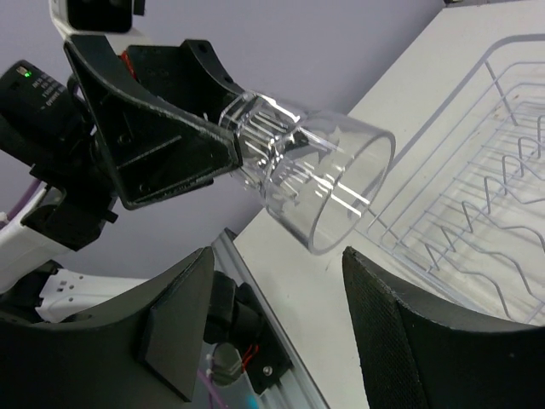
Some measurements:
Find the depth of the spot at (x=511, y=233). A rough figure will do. 39 centimetres.
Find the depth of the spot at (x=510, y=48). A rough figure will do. 54 centimetres.
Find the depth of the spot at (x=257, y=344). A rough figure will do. 52 centimetres.
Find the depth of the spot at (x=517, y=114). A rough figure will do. 47 centimetres.
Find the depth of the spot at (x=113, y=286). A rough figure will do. 46 centimetres.
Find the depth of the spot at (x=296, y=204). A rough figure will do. 14 centimetres.
